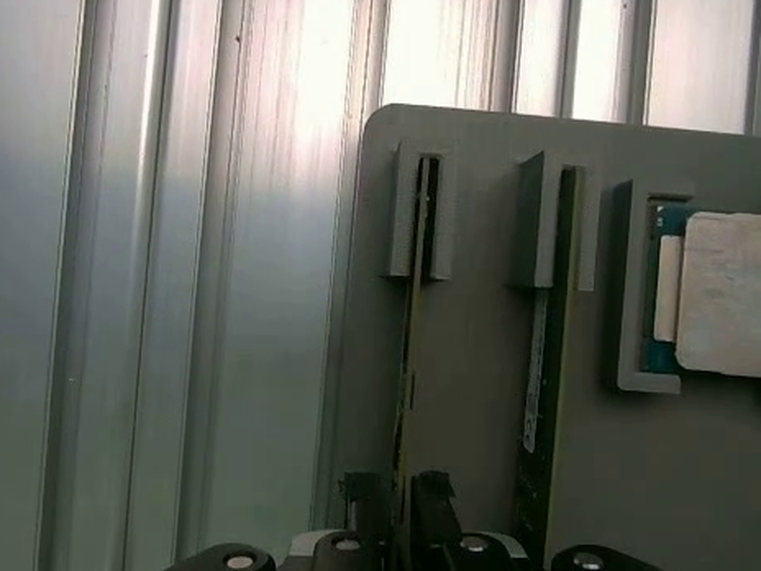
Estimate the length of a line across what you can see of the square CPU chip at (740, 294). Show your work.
Real size ≈ 4.3 cm
Edges: (735, 374), (746, 213)
Size in pixels = sqrt((746 - 735)^2 + (374 - 213)^2) = 161 px
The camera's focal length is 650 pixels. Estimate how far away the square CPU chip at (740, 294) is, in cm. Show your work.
Distance = focal length * real size / size in pixels = 650 * 4.3 / 161 = 17.4 cm
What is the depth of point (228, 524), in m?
0.186
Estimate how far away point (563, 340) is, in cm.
15.8
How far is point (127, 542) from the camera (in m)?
0.187
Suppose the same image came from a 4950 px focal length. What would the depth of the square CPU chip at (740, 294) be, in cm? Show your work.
Distance = focal length * real size / size in pixels = 4950 * 4.3 / 161 = 132.2 cm
